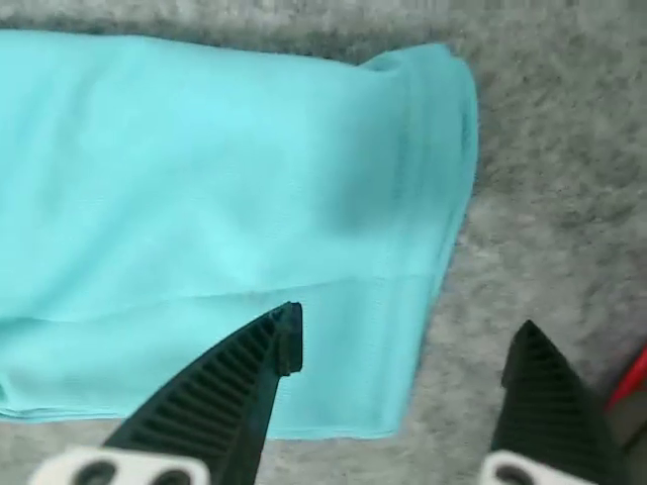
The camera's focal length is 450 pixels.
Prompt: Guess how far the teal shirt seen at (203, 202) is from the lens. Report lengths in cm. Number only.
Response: 16

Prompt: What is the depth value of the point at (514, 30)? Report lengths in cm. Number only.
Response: 14

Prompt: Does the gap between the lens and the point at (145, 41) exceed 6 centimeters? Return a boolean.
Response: True

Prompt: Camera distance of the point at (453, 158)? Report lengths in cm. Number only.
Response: 15

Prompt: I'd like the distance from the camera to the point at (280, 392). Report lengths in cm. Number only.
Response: 19

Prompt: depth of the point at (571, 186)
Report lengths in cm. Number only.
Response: 16

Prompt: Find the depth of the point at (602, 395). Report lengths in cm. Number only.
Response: 19

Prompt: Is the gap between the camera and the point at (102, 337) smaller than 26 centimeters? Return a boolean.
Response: True

